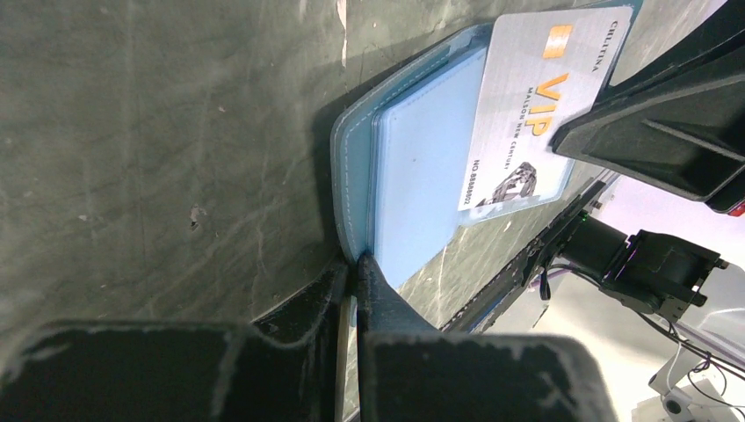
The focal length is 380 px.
### A person stands in front of the camera, facing it. Which of their hands, left or right, is nearer to the credit card at pixel <528, 113>?
1. left 2. right
1. left

### If the gripper swept sideways toward the credit card at pixel <528, 113>, which of its sides, right or left, would the gripper reach first, as seen from the camera?
1. left 2. right
1. left

